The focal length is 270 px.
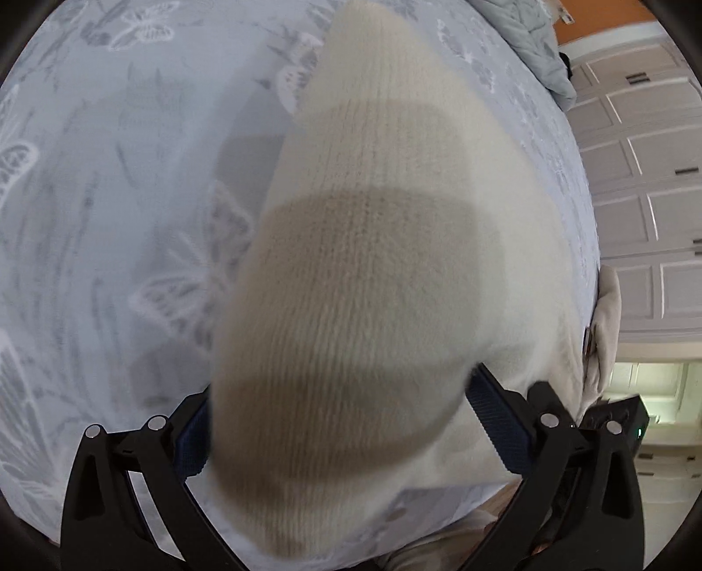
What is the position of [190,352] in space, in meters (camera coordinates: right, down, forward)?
(-0.067, 0.028, 0.098)

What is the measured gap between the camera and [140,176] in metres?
0.087

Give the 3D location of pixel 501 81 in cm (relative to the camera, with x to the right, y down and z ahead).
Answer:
(25.8, -34.7, 30.7)

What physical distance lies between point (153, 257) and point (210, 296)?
3.1cm

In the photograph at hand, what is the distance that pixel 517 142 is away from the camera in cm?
27.8

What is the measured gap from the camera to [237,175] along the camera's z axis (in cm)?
11.1

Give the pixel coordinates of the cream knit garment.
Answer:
(373,272)

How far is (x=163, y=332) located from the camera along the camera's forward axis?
3.63 inches

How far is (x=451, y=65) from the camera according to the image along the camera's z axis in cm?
22.1

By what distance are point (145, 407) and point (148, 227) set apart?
7.8cm

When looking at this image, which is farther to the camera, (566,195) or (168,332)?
(566,195)

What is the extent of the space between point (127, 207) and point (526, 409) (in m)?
0.172

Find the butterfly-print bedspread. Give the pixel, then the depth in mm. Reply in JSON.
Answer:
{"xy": [131, 197], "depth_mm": 85}

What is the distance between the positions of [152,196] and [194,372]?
7.9 centimetres

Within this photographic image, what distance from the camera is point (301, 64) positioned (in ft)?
0.424

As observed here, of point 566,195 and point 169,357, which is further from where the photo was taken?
point 566,195

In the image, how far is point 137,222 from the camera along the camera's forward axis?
0.286 feet

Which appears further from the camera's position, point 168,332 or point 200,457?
point 168,332

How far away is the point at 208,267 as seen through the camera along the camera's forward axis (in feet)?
0.341
